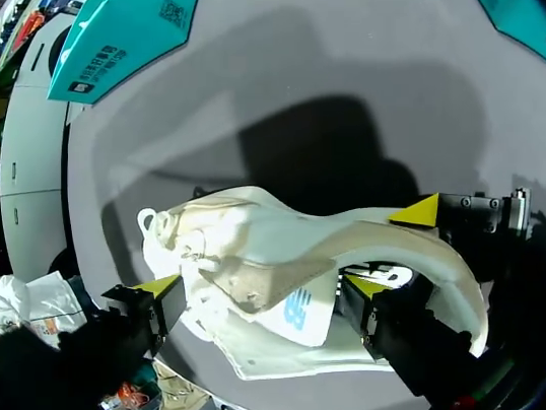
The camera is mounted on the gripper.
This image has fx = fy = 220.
lens-to-sneaker at <289, 283> distance (cm): 9.0
camera-to-surface at <155, 325> distance (cm): 6.7
the surface at <105, 113> distance to camera (cm): 31.6
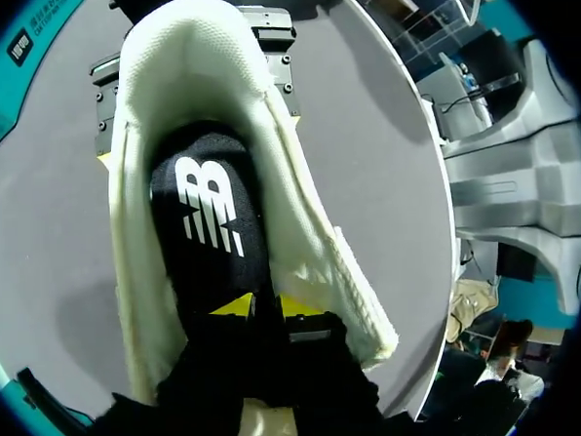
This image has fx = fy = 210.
lens-to-black insole at <210, 221> distance (cm): 10.6
camera-to-surface at <410, 181> distance (cm): 23.1
the surface at <416, 249> distance to camera (cm): 22.9
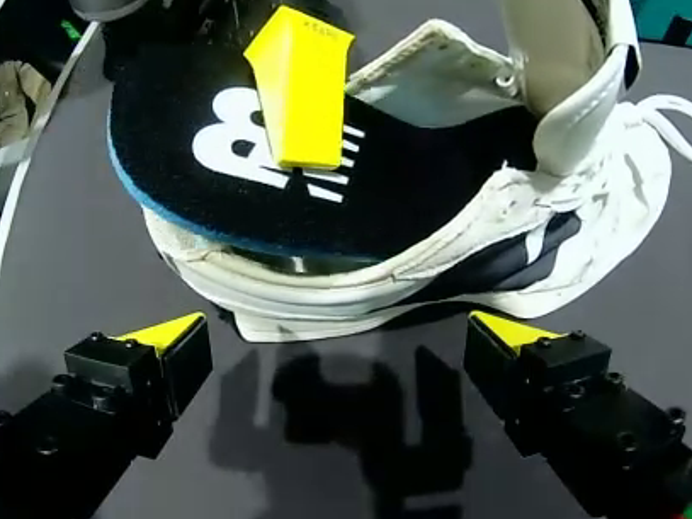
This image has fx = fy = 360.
lens-to-white shoe at <534, 191> distance (cm): 9.3
camera-to-surface at <495, 460> distance (cm): 16.2
the surface at <204, 57> distance to camera (cm): 7.8
